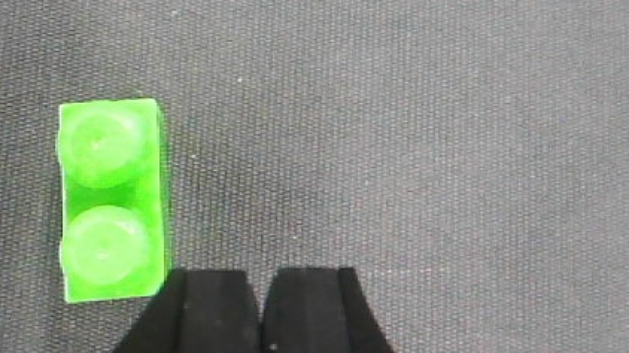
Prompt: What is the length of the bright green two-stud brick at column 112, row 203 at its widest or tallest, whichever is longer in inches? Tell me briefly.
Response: Estimated 2.2 inches.

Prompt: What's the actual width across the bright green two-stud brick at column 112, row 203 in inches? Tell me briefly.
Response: Maybe 1.2 inches.

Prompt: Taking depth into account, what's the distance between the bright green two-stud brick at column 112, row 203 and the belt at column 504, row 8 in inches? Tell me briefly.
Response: Around 6.3 inches.

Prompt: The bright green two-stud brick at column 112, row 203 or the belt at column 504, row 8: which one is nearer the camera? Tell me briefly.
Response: The bright green two-stud brick is closer to the camera.

